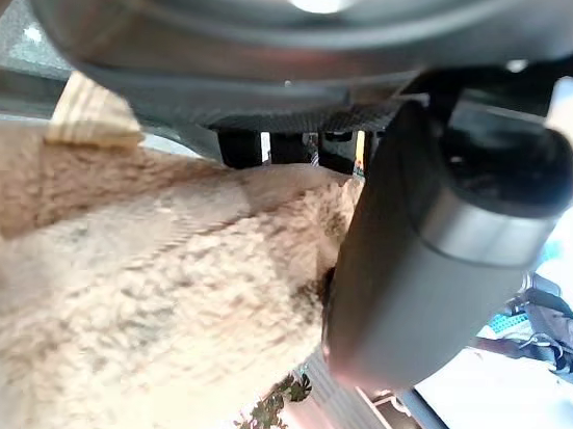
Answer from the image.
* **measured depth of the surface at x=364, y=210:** 2.6 in
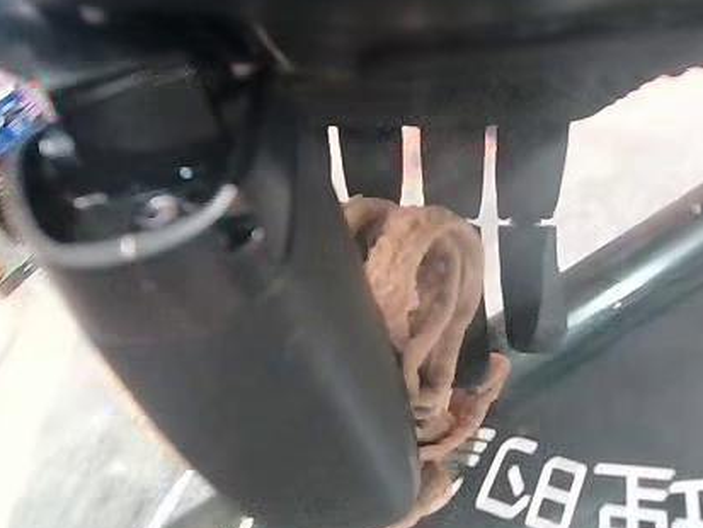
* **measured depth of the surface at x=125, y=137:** 2.3 in
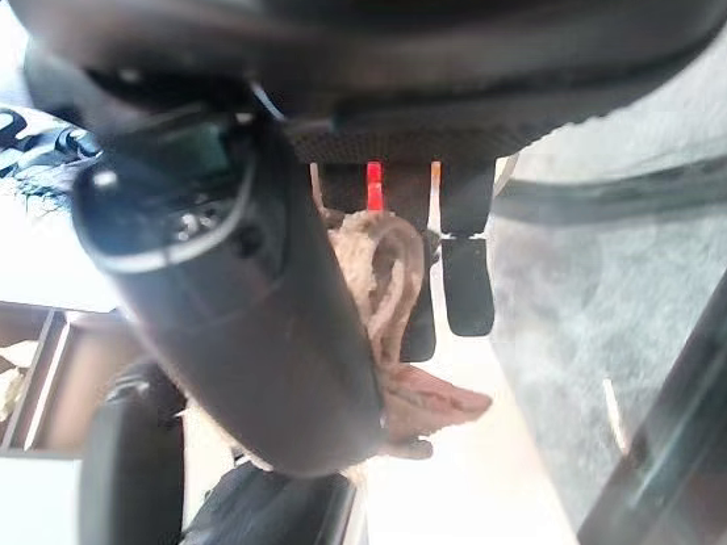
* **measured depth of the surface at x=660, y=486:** 9.1 in
